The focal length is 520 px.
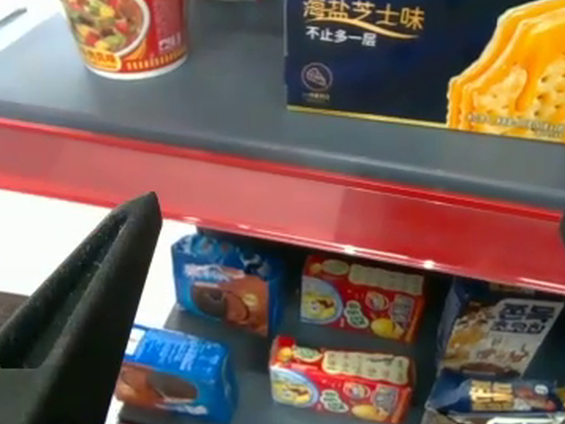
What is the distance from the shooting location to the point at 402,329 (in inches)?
23.19

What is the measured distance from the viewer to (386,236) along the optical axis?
0.832 feet

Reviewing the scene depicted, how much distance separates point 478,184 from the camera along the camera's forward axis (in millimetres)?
240

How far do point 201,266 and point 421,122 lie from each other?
0.370 meters

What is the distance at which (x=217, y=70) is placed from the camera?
0.314 meters

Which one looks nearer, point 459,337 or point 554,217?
point 554,217

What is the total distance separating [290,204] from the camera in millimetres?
260

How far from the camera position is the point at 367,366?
50.3cm

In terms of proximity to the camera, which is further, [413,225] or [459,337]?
[459,337]

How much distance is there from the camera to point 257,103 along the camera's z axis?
28.8 cm

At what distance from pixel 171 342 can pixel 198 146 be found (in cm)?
29.9

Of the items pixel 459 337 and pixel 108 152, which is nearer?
pixel 108 152

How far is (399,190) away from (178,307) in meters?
0.446

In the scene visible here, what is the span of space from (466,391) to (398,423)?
137 millimetres

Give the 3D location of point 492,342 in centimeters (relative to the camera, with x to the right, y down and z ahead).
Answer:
(21.9, 13.6, 52.6)

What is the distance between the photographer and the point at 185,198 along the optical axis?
0.901 ft

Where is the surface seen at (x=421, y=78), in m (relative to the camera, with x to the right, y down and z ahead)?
(0.068, -0.065, 0.254)

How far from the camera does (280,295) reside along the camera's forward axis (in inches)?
24.02

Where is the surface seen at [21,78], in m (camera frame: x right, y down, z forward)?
(-0.143, -0.073, 0.302)

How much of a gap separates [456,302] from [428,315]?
0.096 metres

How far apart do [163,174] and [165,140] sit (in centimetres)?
1.7
